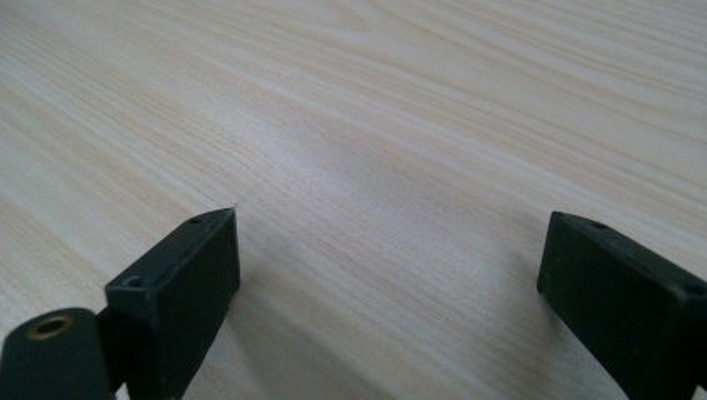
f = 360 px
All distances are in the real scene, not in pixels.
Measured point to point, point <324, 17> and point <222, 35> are 44 millimetres apart.
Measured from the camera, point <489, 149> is 125 millimetres away.
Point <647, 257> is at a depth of 66 millimetres.
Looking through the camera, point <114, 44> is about 151 millimetres away.
